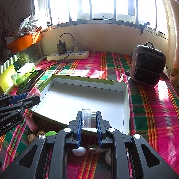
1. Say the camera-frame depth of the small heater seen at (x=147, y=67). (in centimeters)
I'd estimate 20.8 cm.
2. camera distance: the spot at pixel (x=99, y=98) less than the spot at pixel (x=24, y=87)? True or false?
true
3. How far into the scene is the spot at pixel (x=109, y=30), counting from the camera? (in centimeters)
I'd say 40.0 cm.
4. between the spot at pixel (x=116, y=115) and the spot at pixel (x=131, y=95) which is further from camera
the spot at pixel (x=131, y=95)
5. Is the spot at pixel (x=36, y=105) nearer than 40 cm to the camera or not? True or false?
true
